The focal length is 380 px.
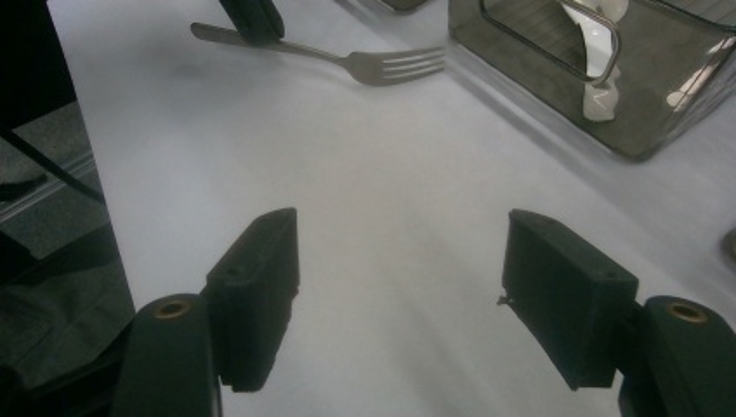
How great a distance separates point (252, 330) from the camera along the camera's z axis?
0.069 metres

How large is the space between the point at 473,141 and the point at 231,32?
0.206 metres

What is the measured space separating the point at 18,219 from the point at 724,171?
151.3 centimetres

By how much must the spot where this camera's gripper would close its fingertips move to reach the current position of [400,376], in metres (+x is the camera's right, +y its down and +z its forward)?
(0.005, 0.064, 0.047)

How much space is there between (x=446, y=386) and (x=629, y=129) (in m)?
0.146

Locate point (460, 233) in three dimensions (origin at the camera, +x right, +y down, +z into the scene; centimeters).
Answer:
(4.6, 1.2, 18.8)

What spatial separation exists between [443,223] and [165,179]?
0.572 feet

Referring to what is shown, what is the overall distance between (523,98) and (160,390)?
23.0cm

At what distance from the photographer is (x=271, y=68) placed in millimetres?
276

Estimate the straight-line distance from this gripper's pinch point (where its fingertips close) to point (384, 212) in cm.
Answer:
8.8

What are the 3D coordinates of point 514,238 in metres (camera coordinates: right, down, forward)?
(0.038, 0.008, 0.097)

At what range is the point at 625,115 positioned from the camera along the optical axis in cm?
17.5

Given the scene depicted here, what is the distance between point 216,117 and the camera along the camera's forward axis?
0.259 metres

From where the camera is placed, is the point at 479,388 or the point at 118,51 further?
the point at 118,51

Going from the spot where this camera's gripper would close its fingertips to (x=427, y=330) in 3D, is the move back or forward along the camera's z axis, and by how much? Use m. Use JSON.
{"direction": "forward", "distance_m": 0.055}

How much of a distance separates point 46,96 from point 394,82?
4.235 ft

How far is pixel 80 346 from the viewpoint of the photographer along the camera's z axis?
23.8 centimetres

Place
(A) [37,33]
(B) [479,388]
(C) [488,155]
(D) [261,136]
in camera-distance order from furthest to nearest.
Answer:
1. (A) [37,33]
2. (D) [261,136]
3. (C) [488,155]
4. (B) [479,388]

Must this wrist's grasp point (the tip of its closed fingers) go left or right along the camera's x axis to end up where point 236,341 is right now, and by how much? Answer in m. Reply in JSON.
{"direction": "left", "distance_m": 0.033}

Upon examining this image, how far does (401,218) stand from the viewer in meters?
0.197

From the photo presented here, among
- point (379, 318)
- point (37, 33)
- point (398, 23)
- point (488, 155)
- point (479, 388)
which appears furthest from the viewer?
point (37, 33)

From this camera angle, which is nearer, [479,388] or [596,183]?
[479,388]

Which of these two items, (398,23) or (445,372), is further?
(398,23)

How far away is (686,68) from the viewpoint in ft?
0.471

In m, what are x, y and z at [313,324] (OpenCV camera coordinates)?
(-0.025, 0.054, 0.177)

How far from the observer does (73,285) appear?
0.932 feet

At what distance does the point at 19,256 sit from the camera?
397 millimetres
